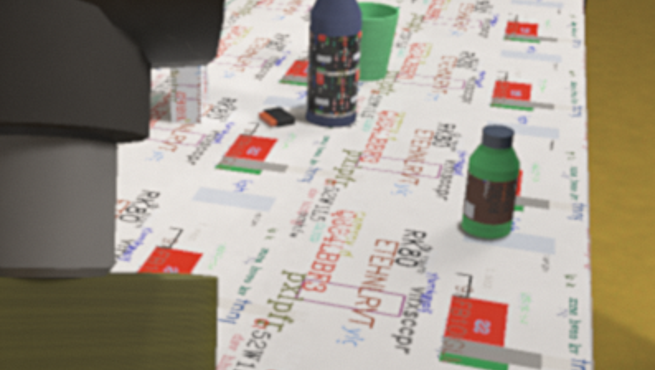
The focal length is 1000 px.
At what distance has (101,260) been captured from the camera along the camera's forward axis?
12.08 inches

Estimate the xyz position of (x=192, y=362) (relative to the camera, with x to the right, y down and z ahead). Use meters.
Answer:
(-0.044, 0.057, 0.323)

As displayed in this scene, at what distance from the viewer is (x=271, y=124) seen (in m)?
1.217

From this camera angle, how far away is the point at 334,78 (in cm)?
119.9

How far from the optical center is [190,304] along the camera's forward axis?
32.4 centimetres

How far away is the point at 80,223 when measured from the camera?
299 millimetres

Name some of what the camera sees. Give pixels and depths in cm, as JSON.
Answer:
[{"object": "bottle", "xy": [492, 184], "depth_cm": 97.6}, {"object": "cup", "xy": [376, 38], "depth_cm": 134.0}]

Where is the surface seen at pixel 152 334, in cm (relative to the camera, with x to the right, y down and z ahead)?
(-5.5, 4.7, 31.6)

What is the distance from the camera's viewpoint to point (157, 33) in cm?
30.7

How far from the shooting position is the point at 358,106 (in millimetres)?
1294

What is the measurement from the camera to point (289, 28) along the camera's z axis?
5.157 feet
